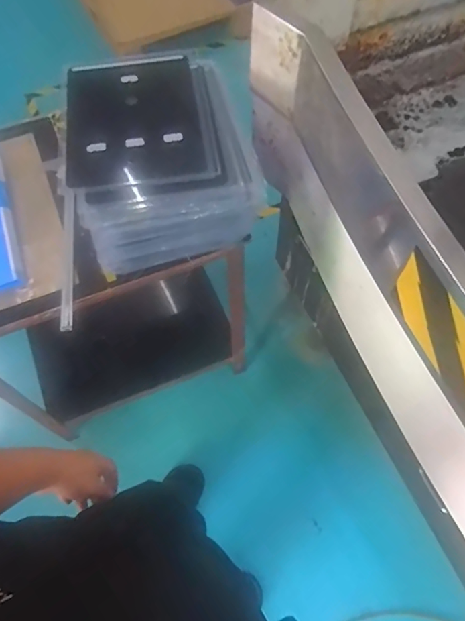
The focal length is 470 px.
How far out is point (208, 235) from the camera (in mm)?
770

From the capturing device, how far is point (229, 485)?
1.335m

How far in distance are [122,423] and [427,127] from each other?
104.4 cm

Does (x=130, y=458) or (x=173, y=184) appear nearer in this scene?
(x=173, y=184)

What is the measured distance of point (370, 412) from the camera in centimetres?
135.2

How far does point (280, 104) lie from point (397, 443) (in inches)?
38.05

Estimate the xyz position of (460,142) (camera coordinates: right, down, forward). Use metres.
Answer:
(0.502, -0.370, 1.040)

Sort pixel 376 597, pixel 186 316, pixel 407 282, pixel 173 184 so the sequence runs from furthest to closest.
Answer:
pixel 186 316 → pixel 376 597 → pixel 173 184 → pixel 407 282

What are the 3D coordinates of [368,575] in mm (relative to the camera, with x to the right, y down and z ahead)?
(343, 669, 1195)

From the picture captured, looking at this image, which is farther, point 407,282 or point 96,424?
point 96,424

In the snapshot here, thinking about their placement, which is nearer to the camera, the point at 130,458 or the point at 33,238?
the point at 33,238

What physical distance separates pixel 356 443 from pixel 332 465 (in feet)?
0.296

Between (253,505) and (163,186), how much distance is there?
97.4 centimetres

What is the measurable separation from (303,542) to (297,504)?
9.4 cm

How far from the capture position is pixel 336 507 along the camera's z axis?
1.295 m

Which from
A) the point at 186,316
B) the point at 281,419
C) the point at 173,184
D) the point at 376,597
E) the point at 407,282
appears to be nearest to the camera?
the point at 407,282

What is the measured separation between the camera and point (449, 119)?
1069 mm

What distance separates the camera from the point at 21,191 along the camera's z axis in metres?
0.909

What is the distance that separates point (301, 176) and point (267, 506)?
3.044 ft

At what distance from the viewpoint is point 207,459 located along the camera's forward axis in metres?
1.347

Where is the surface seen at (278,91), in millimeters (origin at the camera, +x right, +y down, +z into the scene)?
(74, -354, 765)

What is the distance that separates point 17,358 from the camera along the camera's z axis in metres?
1.420

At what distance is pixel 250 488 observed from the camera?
52.49 inches
